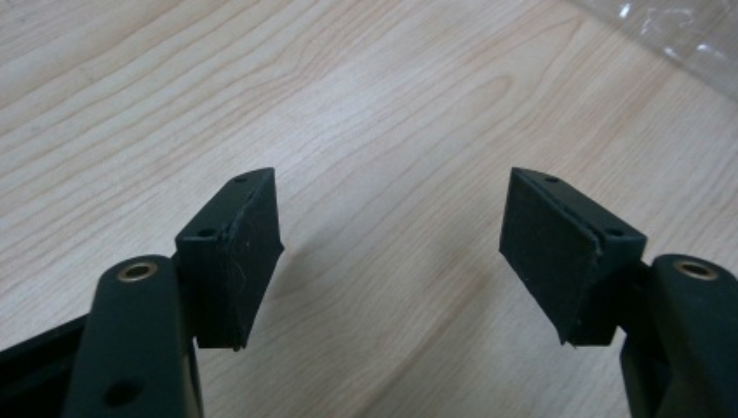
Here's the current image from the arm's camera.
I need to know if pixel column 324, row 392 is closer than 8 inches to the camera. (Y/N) Y
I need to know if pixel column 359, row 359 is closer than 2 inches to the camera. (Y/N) N
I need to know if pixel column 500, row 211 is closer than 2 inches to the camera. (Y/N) N
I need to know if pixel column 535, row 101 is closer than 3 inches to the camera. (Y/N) N
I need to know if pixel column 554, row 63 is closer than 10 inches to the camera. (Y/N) Y
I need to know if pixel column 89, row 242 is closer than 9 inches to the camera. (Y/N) Y
